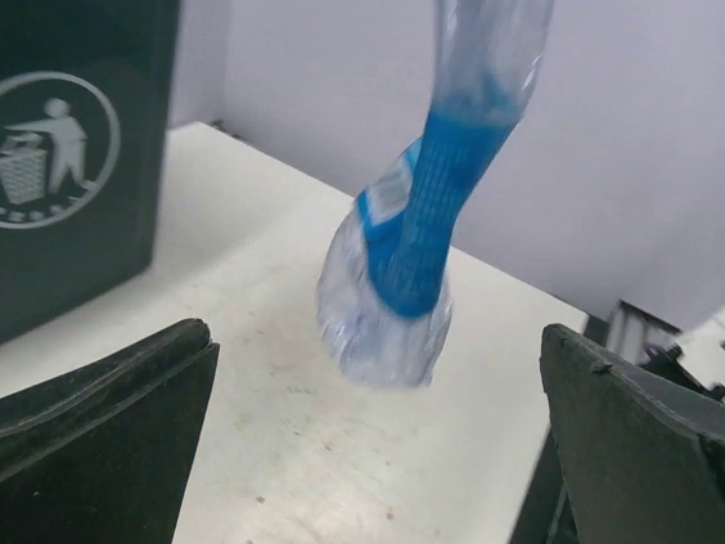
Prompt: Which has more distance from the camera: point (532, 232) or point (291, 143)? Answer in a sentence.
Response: Between point (291, 143) and point (532, 232), the object deeper in the scene is point (291, 143).

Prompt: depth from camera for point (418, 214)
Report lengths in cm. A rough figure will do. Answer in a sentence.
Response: Relative to the camera, point (418, 214) sits at a depth of 16 cm.

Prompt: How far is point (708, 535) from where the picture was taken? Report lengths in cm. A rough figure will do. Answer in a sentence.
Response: The z-distance from the camera to point (708, 535) is 7 cm.

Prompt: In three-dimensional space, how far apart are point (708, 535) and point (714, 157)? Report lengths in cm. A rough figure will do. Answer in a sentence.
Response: Point (708, 535) and point (714, 157) are 72 cm apart.

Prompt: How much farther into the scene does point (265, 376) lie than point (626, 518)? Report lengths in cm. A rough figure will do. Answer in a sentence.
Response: The difference in camera distance, point (265, 376) minus point (626, 518), is 47 cm.

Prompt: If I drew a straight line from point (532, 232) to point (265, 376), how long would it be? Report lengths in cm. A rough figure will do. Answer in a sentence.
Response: The Euclidean distance from point (532, 232) to point (265, 376) measures 46 cm.

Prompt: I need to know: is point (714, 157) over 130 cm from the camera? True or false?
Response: False.

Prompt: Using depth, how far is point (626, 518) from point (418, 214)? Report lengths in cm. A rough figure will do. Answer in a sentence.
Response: In the real scene, point (626, 518) and point (418, 214) are separated by 9 cm, point to point.

